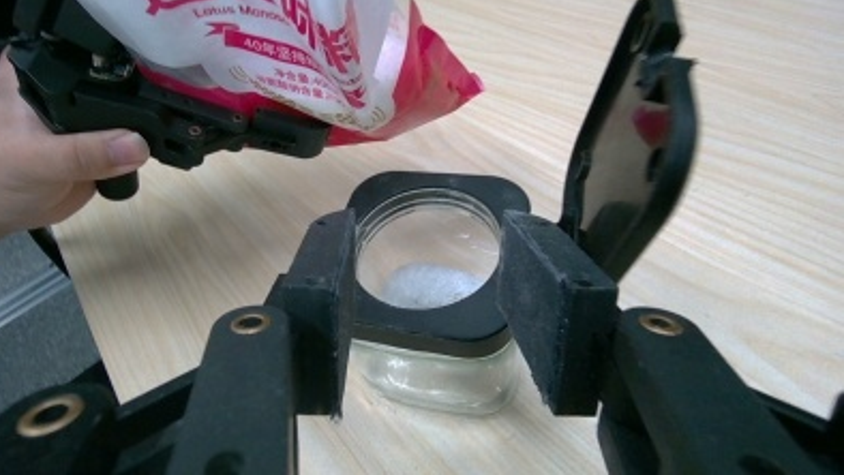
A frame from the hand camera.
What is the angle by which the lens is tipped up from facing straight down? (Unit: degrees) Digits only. 39
